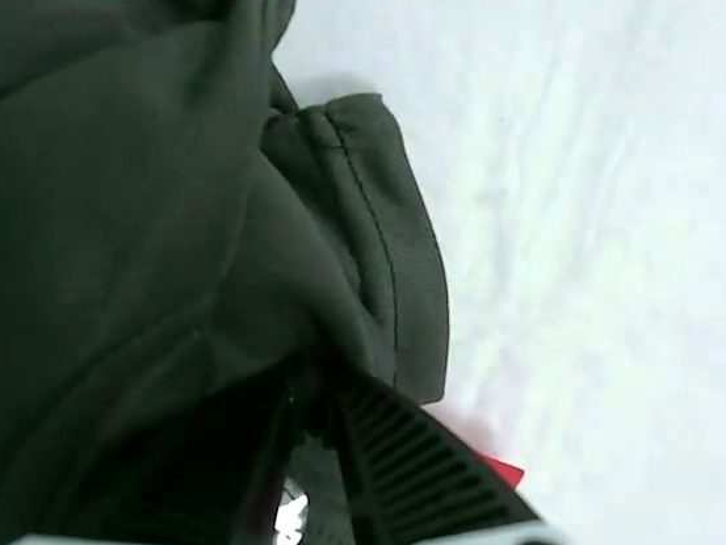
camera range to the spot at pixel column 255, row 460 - 96 mm.
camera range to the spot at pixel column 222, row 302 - 134 mm.
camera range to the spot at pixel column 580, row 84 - 142 mm.
